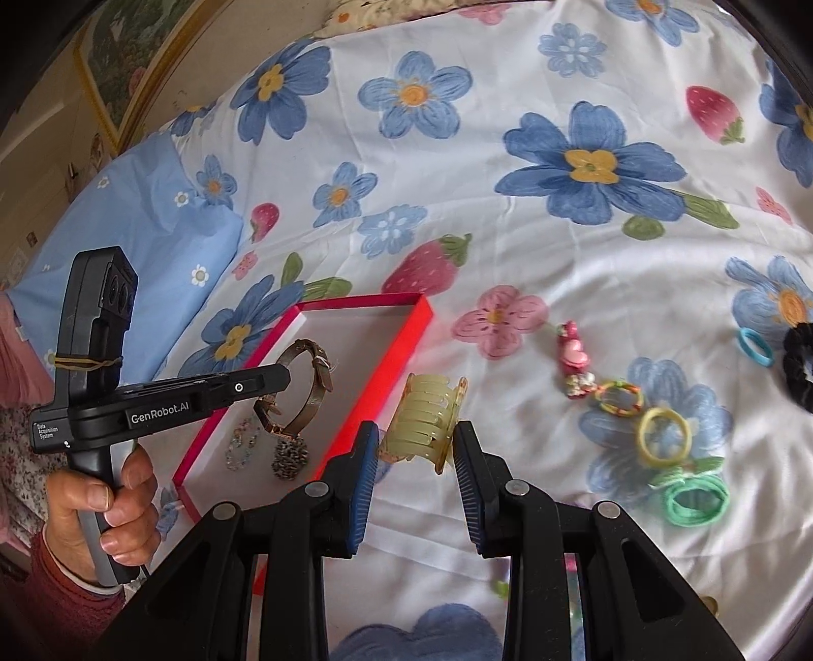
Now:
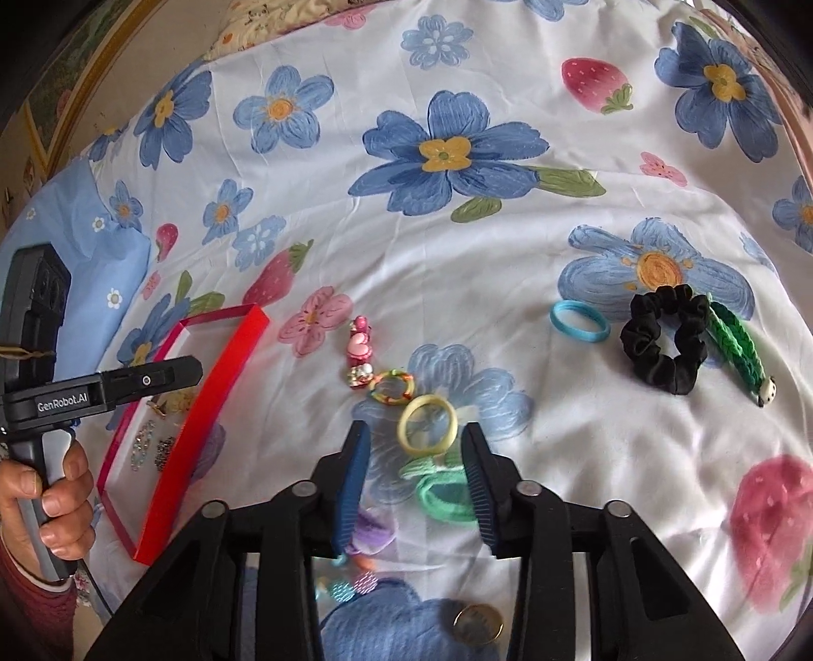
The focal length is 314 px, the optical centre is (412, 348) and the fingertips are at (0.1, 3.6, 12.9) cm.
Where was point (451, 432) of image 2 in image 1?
[687, 442]
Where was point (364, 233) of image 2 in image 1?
[534, 235]
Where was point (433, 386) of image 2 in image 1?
[654, 399]
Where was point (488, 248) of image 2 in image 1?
[666, 268]
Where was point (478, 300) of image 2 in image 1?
[677, 319]
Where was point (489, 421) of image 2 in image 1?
[705, 433]
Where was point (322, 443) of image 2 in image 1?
[547, 455]
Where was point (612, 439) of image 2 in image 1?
[780, 450]
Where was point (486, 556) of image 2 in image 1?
[708, 554]
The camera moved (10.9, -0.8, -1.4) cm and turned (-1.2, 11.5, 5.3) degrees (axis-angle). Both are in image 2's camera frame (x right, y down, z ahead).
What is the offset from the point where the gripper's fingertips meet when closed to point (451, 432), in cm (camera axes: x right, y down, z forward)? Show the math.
In image 1: (687, 442)
Lens distortion: too large to triangulate
Depth ≈ 16.6 cm
Right of the camera ≈ 2.2 cm
Down from the camera ≈ 4.6 cm
From the fingertips = (right, down, depth) − fingertips = (2.2, 4.6, 16.6) − (0.1, 3.6, 12.9) = (2.1, 1.0, 3.7) cm
Would closing now pinch that exact spot? no
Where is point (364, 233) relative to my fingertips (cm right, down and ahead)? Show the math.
In image 1: (534, 235)
Lens distortion: too large to triangulate
Depth ≈ 32.7 cm
Right of the camera ≈ -5.3 cm
Down from the camera ≈ -12.6 cm
From the fingertips = (right, down, depth) − fingertips = (-5.3, -12.6, 32.7) − (0.1, 3.6, 12.9) = (-5.4, -16.2, 19.8) cm
Would closing now pinch that exact spot? no
